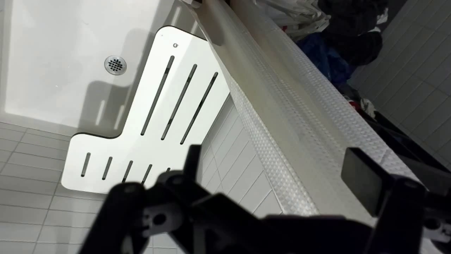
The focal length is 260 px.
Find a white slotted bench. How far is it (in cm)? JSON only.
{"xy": [165, 106], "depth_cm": 104.9}
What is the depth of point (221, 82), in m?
1.031
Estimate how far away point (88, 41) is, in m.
1.296
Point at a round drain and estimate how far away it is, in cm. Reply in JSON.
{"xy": [116, 65], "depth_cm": 139.9}
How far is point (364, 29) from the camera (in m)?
1.489
